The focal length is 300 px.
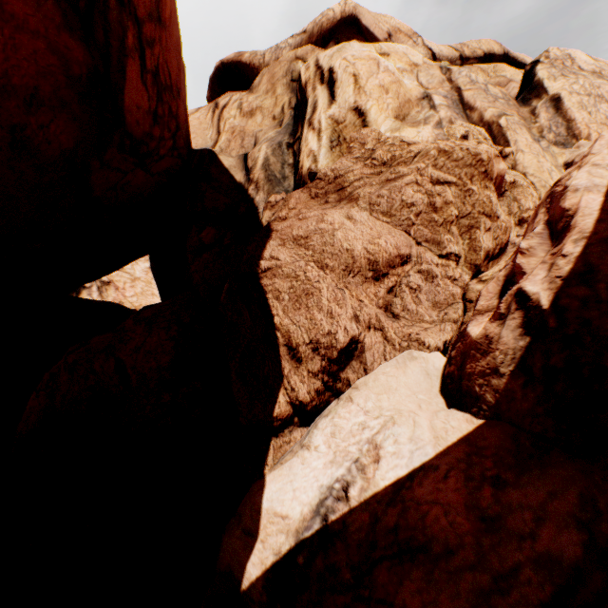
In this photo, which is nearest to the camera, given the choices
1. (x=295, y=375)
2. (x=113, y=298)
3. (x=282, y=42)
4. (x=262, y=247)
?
(x=295, y=375)

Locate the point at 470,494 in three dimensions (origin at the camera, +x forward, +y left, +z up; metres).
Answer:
(2.22, -1.22, -1.39)

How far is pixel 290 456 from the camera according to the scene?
138 inches

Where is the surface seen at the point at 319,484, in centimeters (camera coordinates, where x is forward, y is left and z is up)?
(293, -15, -174)

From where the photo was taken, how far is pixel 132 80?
5121mm

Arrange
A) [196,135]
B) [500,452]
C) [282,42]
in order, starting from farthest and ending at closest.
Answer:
[282,42] → [196,135] → [500,452]

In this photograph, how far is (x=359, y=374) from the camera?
389 centimetres

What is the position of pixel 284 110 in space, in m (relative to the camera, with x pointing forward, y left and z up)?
(9.09, 0.58, 5.78)

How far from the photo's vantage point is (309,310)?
4012 millimetres

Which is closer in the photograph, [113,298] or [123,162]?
[123,162]

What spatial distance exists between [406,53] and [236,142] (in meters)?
5.35

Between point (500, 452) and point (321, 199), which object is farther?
point (321, 199)

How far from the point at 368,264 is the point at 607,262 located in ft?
8.00

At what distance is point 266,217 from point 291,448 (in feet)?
16.1

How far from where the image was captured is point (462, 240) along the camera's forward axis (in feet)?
14.2

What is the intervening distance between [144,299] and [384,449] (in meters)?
32.6

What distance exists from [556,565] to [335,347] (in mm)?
2503

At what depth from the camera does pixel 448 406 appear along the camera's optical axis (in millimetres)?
3279

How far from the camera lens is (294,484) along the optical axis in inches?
119

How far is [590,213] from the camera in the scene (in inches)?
94.0

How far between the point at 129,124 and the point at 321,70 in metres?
4.31

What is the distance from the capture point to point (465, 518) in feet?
7.00

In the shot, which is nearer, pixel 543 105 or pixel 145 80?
pixel 145 80
